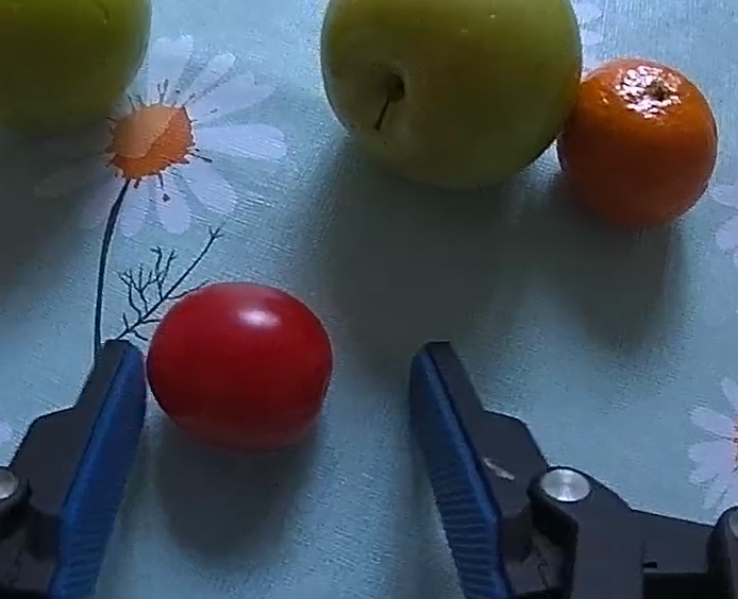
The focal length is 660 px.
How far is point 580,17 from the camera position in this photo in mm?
166

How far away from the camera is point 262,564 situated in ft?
0.384

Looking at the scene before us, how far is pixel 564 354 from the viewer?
5.27 inches

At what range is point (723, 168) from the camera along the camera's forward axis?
0.151m

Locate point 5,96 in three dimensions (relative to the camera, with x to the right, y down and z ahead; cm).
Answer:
(-7.6, -4.2, 11.8)

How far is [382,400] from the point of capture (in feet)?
0.424

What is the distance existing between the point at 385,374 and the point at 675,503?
6.9cm

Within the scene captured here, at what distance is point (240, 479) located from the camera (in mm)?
123

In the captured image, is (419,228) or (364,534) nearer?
(364,534)

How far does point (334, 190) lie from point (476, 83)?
0.046 meters

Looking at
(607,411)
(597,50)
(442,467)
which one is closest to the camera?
(442,467)

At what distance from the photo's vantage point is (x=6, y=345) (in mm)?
128

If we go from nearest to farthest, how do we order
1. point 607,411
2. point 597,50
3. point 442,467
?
point 442,467 → point 607,411 → point 597,50

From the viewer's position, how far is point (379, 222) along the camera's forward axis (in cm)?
14.2

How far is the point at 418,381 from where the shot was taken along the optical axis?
120mm

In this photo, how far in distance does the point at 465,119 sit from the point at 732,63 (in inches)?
4.37

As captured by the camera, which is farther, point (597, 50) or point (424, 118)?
point (597, 50)

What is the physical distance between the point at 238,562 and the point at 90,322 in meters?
0.059

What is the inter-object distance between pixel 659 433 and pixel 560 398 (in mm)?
24

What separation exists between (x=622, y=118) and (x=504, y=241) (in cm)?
3.8

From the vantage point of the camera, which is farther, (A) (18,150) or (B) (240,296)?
(A) (18,150)

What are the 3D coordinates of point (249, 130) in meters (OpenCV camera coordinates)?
(-0.028, -0.040, 0.149)

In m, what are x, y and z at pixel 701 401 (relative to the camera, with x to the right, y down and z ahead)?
(0.074, 0.025, 0.131)
